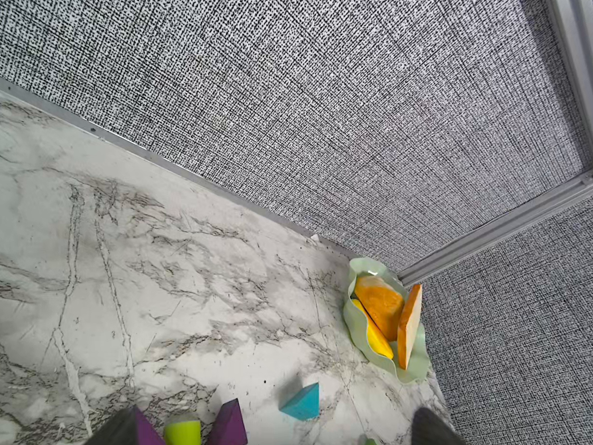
How far is the surface at 529,175 beyond the surface at 82,10 as seen from the camera? Tell me briefly.
Answer: 353 mm farther.
The surface at 332,375 further away than the surface at 21,23?
Answer: yes
How much distance separates the camera from the surface at 414,224? Answer in a sentence.
Answer: It's 752 mm away.
Depth of the surface at 16,373 from the viewer? Answer in a sentence.
Answer: Its depth is about 220 mm.
Tell me the distance from the viewpoint to the surface at 302,405. Answer in a sentence.
Answer: It's roughly 377 mm from the lens.
how far is the surface at 82,10 from the surface at 16,373 in real life
Tell me briefly.
Answer: Roughly 336 mm.
